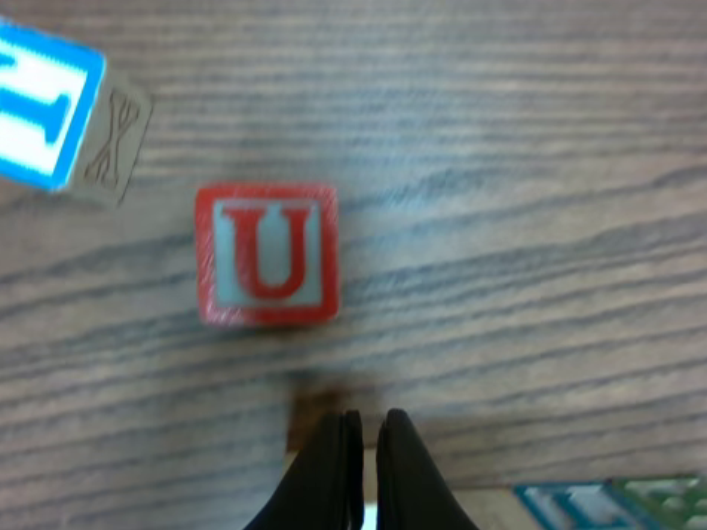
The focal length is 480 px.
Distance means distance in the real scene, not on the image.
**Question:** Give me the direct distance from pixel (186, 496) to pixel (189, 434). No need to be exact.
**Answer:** Approx. 2 centimeters

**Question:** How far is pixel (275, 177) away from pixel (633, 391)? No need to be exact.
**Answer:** Approx. 12 centimeters

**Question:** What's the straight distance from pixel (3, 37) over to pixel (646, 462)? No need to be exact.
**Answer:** Approx. 19 centimeters

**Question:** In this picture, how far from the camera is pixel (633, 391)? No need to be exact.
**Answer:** Approx. 14 centimeters

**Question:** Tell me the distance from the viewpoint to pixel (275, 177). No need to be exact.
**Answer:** Approx. 13 centimeters

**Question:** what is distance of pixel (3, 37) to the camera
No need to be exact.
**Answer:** Approx. 10 centimeters

